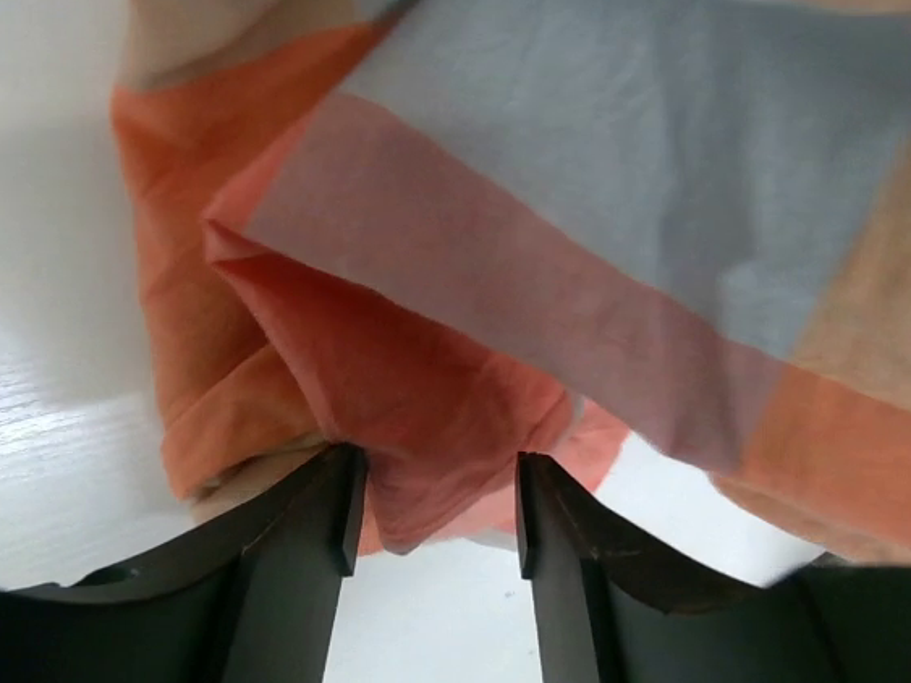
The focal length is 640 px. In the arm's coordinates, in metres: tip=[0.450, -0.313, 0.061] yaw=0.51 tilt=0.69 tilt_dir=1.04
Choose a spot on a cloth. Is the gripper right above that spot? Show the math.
Cloth: pixel (415, 405)
Spot straight below the gripper: (434, 462)
Offset right in the picture ≈ -0.002 m
Offset up in the picture ≈ 0.014 m
Picture right, in the arm's axes = (cos(yaw), sin(yaw)) = (cos(0.51), sin(0.51)) = (0.873, 0.488)
Picture up, in the arm's axes = (-sin(yaw), cos(yaw)) = (-0.488, 0.873)
Move = offset right × picture right + offset up × picture up = -0.002 × (0.873, 0.488) + 0.014 × (-0.488, 0.873) = (-0.009, 0.011) m
Goal = tip + move = (0.450, -0.313) + (-0.009, 0.011) = (0.441, -0.302) m
Length of the move = √((-0.009)² + 0.011²) = 0.014 m
Lined up (within 0.02 m)? 0.014 < 0.02, so yes
